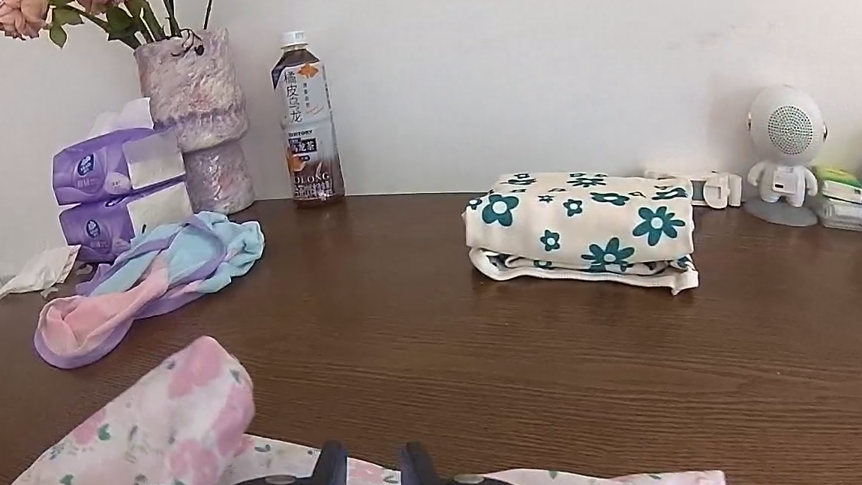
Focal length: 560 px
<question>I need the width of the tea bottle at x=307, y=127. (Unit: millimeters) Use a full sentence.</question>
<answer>The width across the tea bottle at x=307, y=127 works out to 60 mm.</answer>
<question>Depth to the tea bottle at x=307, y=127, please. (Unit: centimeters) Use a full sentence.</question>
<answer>From where the picture was taken, the tea bottle at x=307, y=127 is about 61.0 cm away.</answer>
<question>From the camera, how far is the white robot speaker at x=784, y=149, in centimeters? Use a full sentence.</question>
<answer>The distance from the camera to the white robot speaker at x=784, y=149 is 40.5 cm.</answer>
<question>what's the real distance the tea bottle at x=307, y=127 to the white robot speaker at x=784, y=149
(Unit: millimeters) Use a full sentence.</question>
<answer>In the real scene, the tea bottle at x=307, y=127 and the white robot speaker at x=784, y=149 are separated by 507 mm, point to point.</answer>
